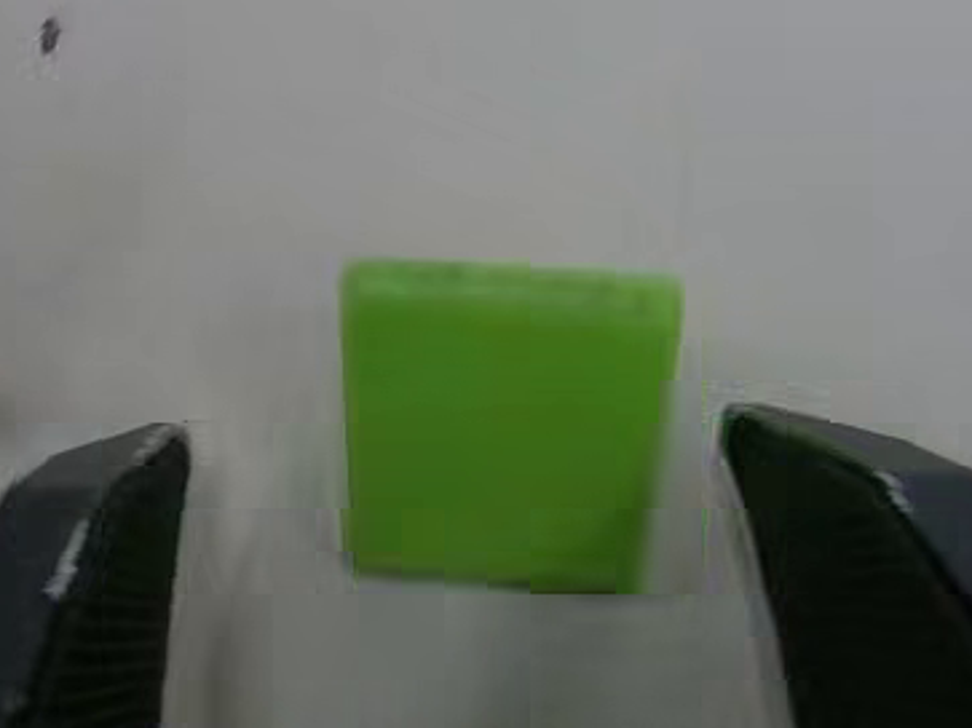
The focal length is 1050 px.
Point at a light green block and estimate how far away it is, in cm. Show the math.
Pixel: (504, 381)
Edges: (345, 415), (663, 437)
Size in the image = √((663 − 345)² + (437 − 415)²) = 319 px
Real size ≈ 2.9 cm
Depth = focal length × real size ÷ size in the image = 1050 × 2.9 ÷ 319 = 9.5 cm
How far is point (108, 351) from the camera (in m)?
0.121
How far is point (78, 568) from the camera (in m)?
0.070
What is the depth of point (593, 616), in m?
0.100
